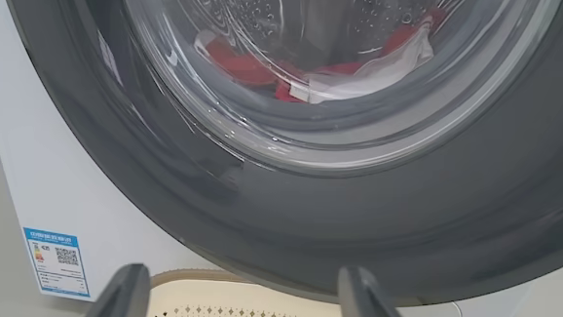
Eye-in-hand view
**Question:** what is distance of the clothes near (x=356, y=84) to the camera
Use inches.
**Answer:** 16.9 in.

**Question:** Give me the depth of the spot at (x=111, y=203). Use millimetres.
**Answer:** 487 mm.

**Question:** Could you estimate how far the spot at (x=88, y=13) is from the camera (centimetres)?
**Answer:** 37.2 cm.

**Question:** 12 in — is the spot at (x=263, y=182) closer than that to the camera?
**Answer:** No.

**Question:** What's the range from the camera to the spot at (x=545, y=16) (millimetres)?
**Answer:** 341 mm.

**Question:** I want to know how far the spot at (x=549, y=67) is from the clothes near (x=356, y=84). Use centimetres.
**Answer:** 14.5 cm.

